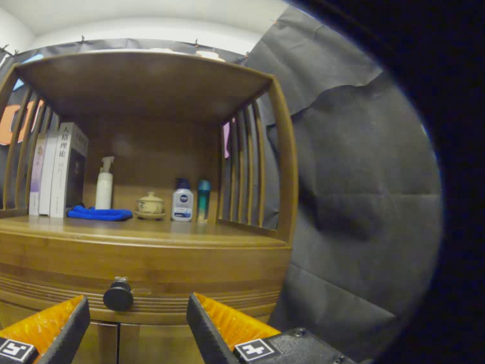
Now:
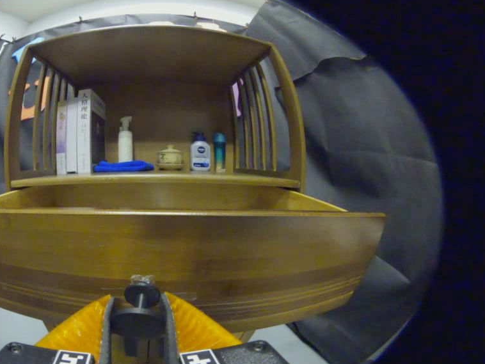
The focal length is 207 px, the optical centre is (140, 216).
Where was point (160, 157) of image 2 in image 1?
[140, 205]
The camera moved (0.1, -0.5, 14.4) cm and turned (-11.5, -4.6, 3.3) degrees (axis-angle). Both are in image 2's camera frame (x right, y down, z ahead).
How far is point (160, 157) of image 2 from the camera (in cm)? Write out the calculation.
Same point in image 1: (140, 205)
Lens distortion: too large to triangulate
Depth by eye ≈ 57.8 cm
